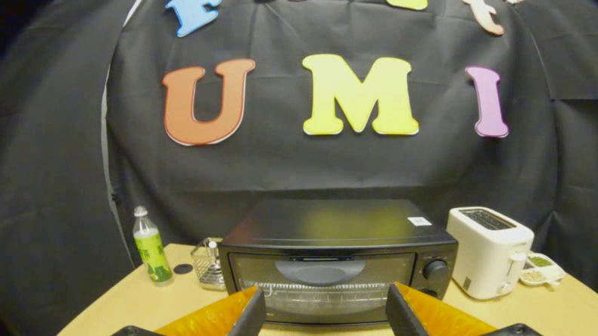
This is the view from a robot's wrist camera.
Query: What's the camera's distance to the round knob at 436,269? No need to be exact.
Result: approx. 0.26m
Query: Need depth of the green label at 150,247 from the camera. No need to be exact.
Result: approx. 0.43m
Query: What's the as-the-crow-flies distance from the green label at 150,247 to the white toaster at 488,250? No need to be exact.
Result: approx. 0.65m
Query: Could you estimate how far the white toaster at 488,250 is from the camera? No need to be exact.
Result: approx. 0.31m
Query: Using depth, how far is the toaster oven at 335,261 from the point at 201,76? No need to be exact.
Result: approx. 0.75m
Query: How far does the camera sit from the toaster oven at 335,261? No need to be exact.
Result: approx. 0.28m
